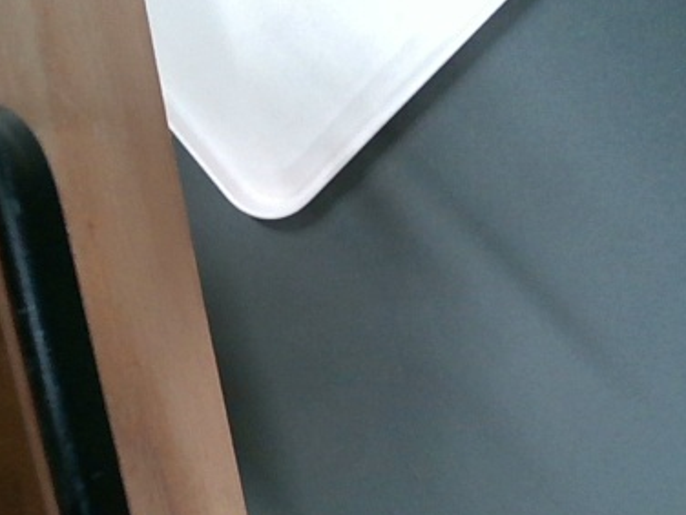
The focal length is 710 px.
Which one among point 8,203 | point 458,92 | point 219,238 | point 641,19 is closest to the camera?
point 8,203

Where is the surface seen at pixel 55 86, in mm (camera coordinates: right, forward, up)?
(-76, 183, 45)

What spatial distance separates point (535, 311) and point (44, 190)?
0.276 m

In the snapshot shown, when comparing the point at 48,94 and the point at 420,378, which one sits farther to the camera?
the point at 420,378

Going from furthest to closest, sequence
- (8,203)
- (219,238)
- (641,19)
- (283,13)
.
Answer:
(219,238), (283,13), (641,19), (8,203)

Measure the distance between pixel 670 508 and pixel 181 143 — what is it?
1.055 ft

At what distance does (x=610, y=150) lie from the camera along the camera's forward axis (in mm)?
331

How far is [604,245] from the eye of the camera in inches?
13.29

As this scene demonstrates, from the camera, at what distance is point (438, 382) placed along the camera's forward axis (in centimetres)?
37.6

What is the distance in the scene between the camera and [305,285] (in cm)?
39.5

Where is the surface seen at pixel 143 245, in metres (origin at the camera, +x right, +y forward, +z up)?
(-0.061, 0.209, 0.003)

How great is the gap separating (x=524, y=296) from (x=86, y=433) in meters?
0.268

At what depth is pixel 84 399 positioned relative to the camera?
124 millimetres

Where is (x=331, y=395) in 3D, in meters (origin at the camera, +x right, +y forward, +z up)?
(-0.007, 0.401, -0.079)

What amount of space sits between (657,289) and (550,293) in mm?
47

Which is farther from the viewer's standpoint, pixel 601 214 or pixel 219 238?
pixel 219 238

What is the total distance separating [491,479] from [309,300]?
13.8 centimetres

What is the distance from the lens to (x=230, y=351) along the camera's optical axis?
1.377 ft

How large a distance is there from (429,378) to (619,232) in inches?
4.67

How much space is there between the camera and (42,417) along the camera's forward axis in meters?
0.119

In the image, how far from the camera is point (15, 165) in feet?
0.385

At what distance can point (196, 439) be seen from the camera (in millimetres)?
220

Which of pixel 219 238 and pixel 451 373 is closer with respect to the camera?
pixel 451 373
